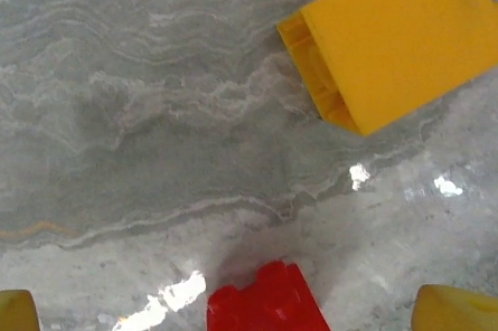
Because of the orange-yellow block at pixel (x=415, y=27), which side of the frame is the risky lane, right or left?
right

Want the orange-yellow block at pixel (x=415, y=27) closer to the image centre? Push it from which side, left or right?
right

